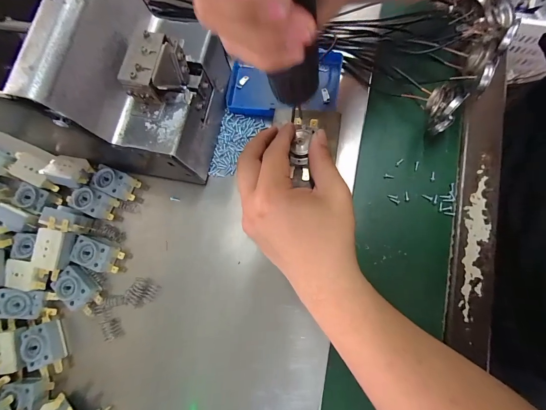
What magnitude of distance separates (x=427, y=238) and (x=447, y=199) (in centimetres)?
4.5

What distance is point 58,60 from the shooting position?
0.18 m

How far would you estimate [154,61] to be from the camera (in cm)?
21.3

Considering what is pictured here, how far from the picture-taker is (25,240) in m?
0.29

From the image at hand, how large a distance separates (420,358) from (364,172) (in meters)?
0.17

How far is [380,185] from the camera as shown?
0.30 metres

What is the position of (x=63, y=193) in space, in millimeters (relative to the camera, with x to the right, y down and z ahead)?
(-231, -12, 316)

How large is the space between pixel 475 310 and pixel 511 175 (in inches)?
5.14

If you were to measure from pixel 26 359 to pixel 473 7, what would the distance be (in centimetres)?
51.8

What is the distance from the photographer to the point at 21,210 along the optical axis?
0.29 m

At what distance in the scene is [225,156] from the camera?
11.77 inches

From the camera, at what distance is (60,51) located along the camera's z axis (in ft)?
0.58

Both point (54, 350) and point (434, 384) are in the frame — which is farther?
point (54, 350)

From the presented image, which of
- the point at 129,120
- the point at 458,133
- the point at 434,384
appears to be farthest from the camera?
the point at 458,133

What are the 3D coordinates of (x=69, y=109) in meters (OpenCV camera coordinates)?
(-0.135, -0.063, 0.189)

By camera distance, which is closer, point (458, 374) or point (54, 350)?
point (458, 374)

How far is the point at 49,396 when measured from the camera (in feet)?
0.88

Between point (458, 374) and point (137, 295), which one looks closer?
point (458, 374)

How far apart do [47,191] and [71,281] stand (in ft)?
0.34

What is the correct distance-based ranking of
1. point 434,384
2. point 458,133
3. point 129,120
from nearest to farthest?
point 434,384 < point 129,120 < point 458,133

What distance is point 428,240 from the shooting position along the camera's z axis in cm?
28.2

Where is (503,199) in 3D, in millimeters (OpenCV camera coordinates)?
(218, -6, 270)

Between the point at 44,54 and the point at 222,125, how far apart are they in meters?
0.16
